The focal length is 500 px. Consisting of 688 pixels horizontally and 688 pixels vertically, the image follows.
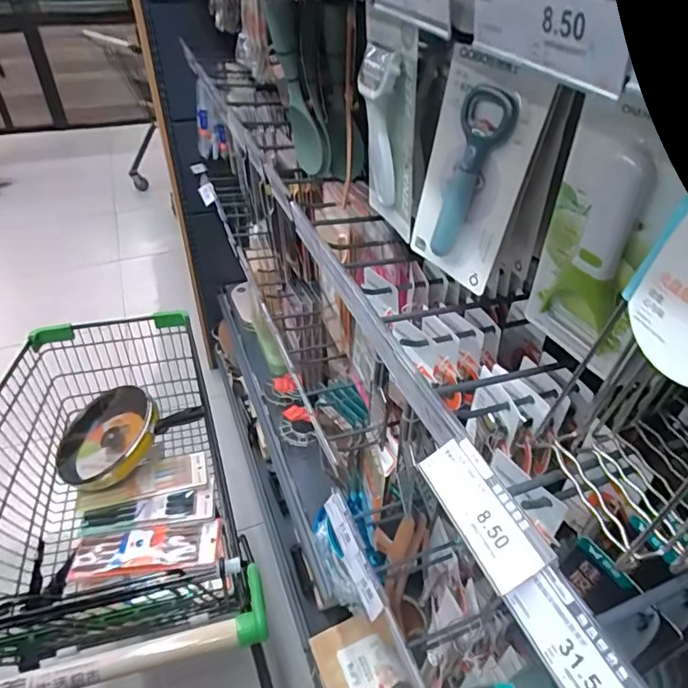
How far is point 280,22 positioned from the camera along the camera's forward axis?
608 mm

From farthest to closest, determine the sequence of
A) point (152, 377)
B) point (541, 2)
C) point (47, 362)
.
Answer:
1. point (152, 377)
2. point (47, 362)
3. point (541, 2)

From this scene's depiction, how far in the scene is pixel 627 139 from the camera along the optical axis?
0.993 ft

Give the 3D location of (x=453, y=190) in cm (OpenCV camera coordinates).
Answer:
(9.2, -12.9, 42.2)

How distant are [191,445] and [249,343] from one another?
551 millimetres

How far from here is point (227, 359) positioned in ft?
6.45

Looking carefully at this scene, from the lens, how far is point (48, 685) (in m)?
0.50

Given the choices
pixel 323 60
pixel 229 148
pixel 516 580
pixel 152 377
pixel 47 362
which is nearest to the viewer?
pixel 516 580

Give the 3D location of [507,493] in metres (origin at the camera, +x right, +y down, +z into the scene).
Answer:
(0.107, 0.097, 0.328)

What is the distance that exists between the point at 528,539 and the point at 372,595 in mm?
455

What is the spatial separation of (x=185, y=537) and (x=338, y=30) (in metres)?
1.06

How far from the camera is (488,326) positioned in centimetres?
55.5

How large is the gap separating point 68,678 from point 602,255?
2.030 ft

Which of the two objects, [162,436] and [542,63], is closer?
[542,63]

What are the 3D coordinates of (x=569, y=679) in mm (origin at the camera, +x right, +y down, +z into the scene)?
(122, 182, 274)

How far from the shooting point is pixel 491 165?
39.7 centimetres

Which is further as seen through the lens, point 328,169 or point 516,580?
point 328,169

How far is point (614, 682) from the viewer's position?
256mm

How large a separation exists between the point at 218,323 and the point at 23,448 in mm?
1003

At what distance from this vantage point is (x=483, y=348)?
0.57 metres

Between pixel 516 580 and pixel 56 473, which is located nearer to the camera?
pixel 516 580

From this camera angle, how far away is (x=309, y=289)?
1.20 m

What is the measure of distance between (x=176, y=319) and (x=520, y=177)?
1042 mm
